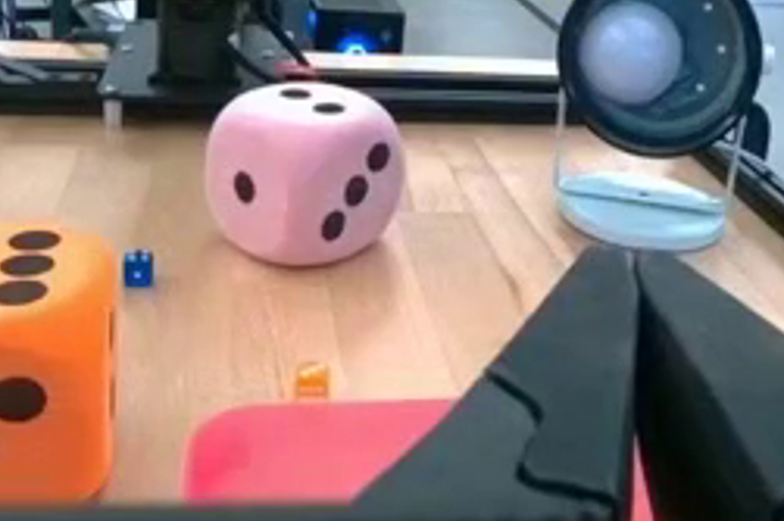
Prompt: Edge to edge, how wide is the pink die?
Response: 102 mm or so.

Prompt: What distance separates the pink die from the camera?
Response: That's 514 mm.

